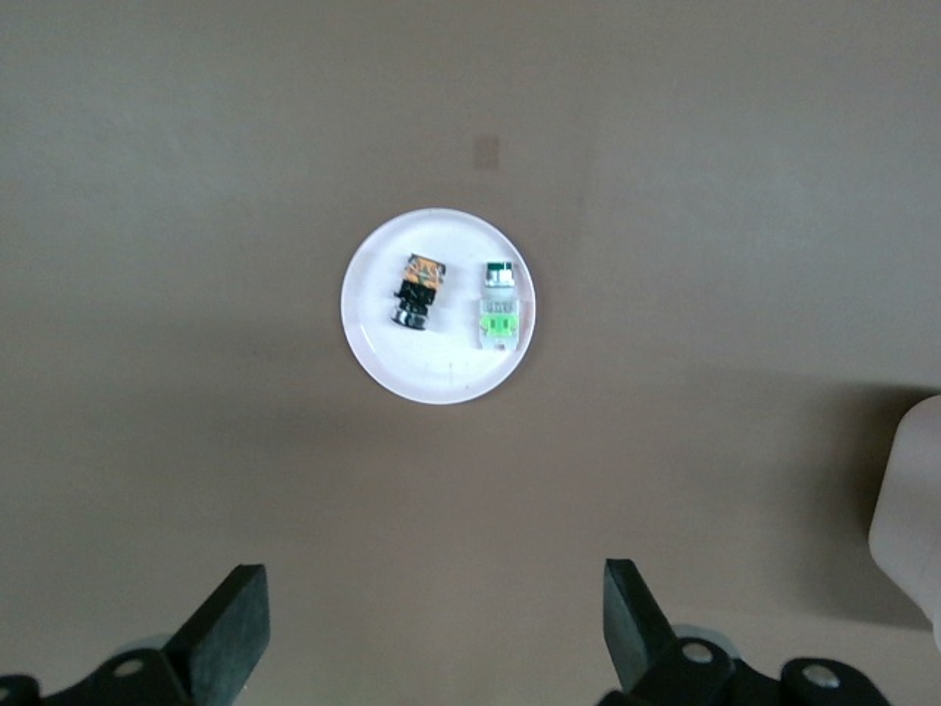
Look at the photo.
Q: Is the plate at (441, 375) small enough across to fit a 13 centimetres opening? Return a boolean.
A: False
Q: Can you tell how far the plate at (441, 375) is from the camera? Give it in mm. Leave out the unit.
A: 567
